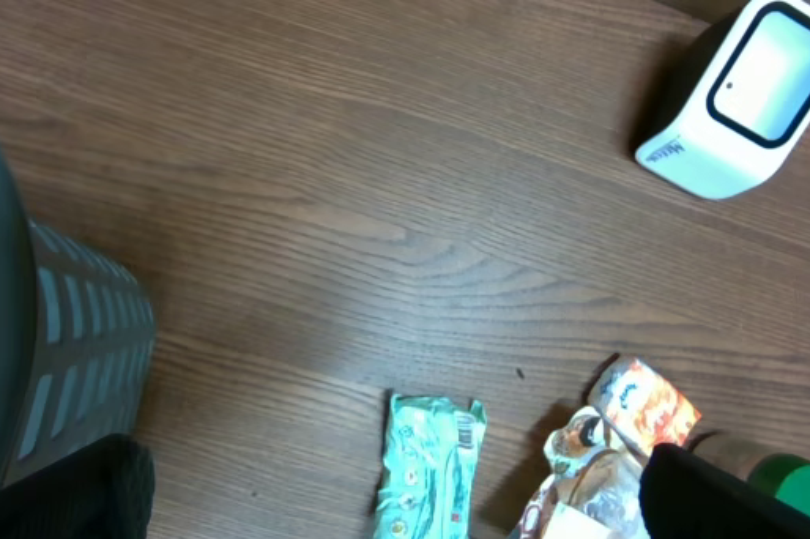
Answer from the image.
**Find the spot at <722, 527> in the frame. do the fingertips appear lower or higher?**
higher

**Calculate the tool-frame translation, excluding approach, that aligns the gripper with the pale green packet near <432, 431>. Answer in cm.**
right by 3.0, then down by 18.4

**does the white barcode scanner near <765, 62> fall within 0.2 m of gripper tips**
no

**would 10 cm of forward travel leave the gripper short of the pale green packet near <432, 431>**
yes

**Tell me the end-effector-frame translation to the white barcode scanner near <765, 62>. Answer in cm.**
right by 26.4, then up by 5.6, then forward by 32.1

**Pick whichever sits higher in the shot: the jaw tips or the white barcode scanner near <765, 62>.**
the white barcode scanner near <765, 62>

